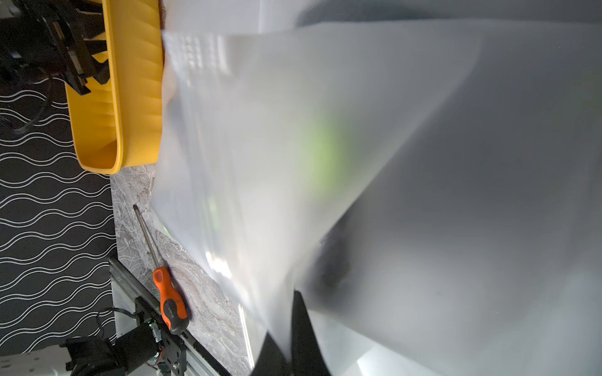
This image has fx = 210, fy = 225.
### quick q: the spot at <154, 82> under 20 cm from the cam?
No

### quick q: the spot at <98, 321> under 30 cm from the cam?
No

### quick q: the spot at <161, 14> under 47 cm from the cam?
Yes

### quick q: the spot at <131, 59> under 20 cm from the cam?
No

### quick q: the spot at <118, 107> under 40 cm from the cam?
Yes

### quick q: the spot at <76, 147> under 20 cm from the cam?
No

